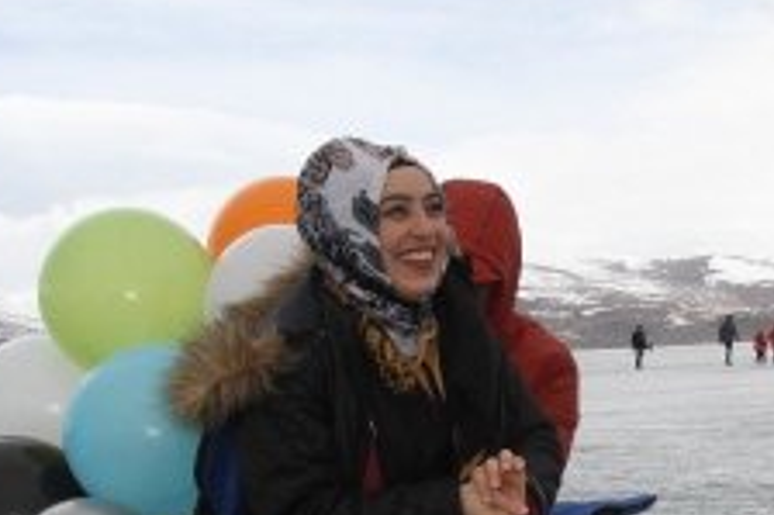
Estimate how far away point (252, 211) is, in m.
4.07
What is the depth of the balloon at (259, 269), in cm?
368.2
